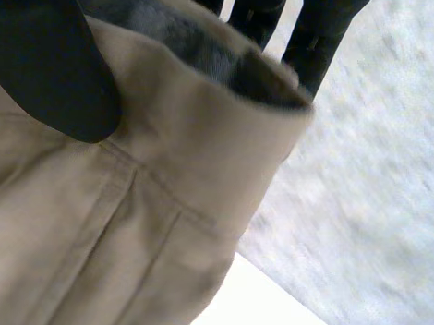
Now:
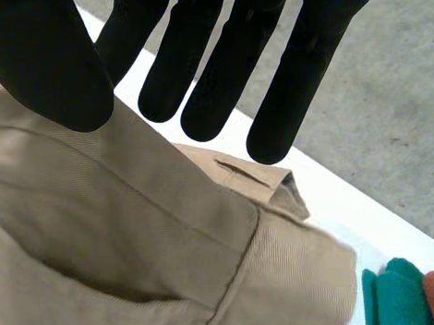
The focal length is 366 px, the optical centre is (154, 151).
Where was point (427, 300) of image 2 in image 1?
out of view
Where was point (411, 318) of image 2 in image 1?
out of view
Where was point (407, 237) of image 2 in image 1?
out of view
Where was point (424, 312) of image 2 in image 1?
out of view
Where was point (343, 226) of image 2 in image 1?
out of view
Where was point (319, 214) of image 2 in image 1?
out of view
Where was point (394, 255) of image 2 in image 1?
out of view
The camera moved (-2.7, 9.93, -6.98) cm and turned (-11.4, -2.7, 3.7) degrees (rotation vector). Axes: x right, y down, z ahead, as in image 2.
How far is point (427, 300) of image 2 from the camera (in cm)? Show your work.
Same point in image 1: out of view, so can't triangulate
Depth ≈ 35.4 cm
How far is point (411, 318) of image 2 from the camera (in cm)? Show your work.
Same point in image 1: out of view, so can't triangulate
Depth ≈ 33.4 cm
